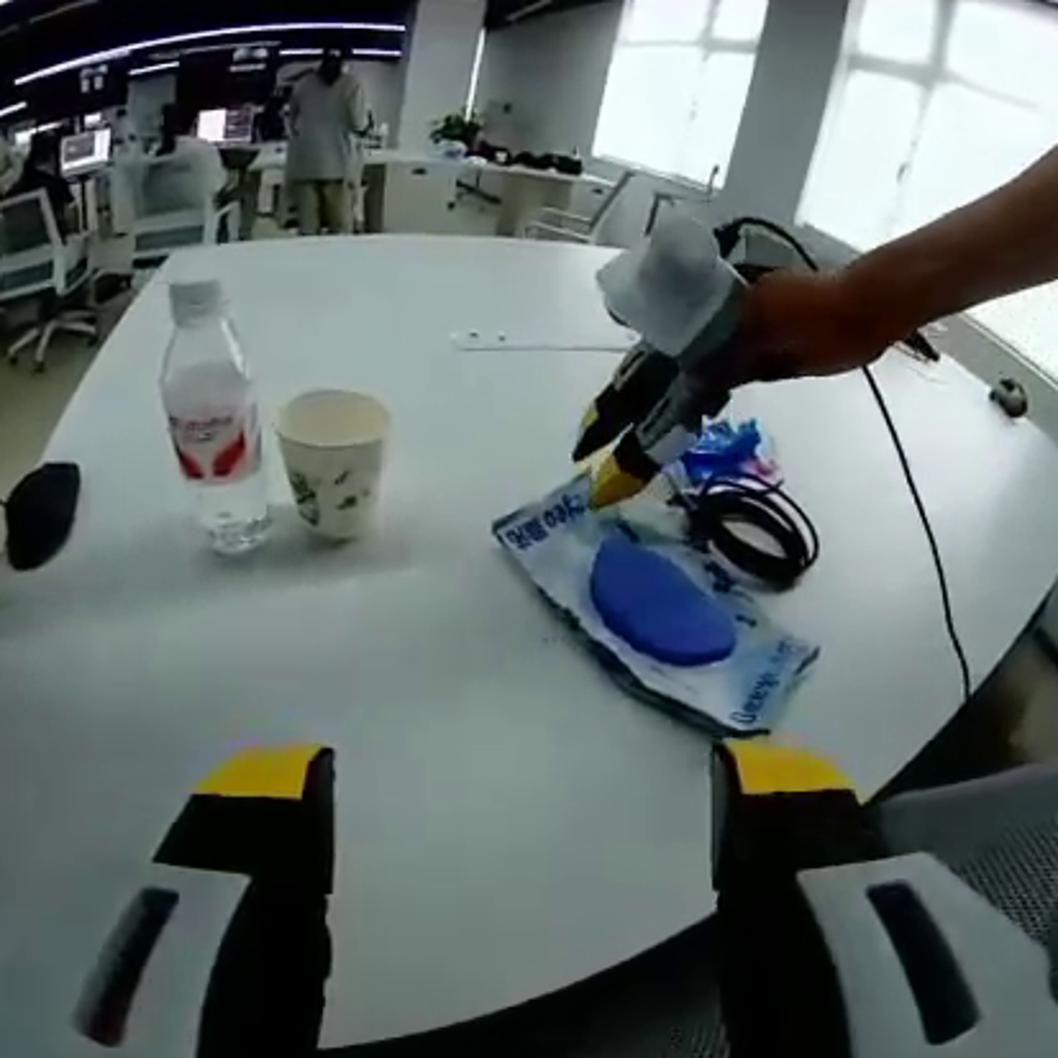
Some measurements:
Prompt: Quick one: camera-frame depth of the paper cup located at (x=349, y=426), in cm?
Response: 32.2

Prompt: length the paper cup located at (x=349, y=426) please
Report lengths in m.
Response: 0.089

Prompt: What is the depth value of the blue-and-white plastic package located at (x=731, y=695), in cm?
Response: 28.7

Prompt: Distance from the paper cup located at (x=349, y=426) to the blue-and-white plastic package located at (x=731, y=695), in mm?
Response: 282

